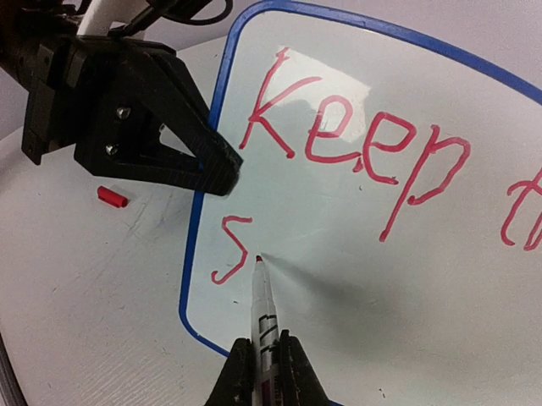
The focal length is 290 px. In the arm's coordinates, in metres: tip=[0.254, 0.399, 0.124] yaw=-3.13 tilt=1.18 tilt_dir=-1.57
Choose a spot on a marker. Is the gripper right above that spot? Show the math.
Marker: at (263, 317)
Where the gripper would land: (270, 351)
Offset right in the image ≈ -0.002 m
Offset up in the image ≈ 0.012 m
Image right, in the arm's axes = (cos(yaw), sin(yaw)) = (cos(-3.13), sin(-3.13)) = (-1.000, -0.012)
Image up, in the arm's axes = (-sin(yaw), cos(yaw)) = (0.012, -1.000)
Move = offset right × image right + offset up × image up = -0.002 × (-1.000, -0.012) + 0.012 × (0.012, -1.000) = (0.002, -0.012) m
Goal = tip + move = (0.254, 0.399) + (0.002, -0.012) = (0.256, 0.387) m
Distance to move = √(0.002² + (-0.012)²) = 0.012 m
Lined up (within 0.02 m)? 0.012 < 0.02, so yes
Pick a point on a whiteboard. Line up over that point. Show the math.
Whiteboard: at (364, 255)
Where the gripper would land: (270, 351)
Offset right in the image ≈ 0.042 m
Offset up in the image ≈ 0.041 m
Image right, in the arm's axes = (cos(yaw), sin(yaw)) = (cos(-3.13), sin(-3.13)) = (-1.000, -0.012)
Image up, in the arm's axes = (-sin(yaw), cos(yaw)) = (0.012, -1.000)
Move = offset right × image right + offset up × image up = 0.042 × (-1.000, -0.012) + 0.041 × (0.012, -1.000) = (-0.042, -0.042) m
Goal = tip + move = (0.254, 0.399) + (-0.042, -0.042) = (0.212, 0.357) m
Distance to move = √((-0.042)² + (-0.042)²) = 0.059 m
Lined up to begin with (within 0.02 m)? 0.059 ≥ 0.02, so no
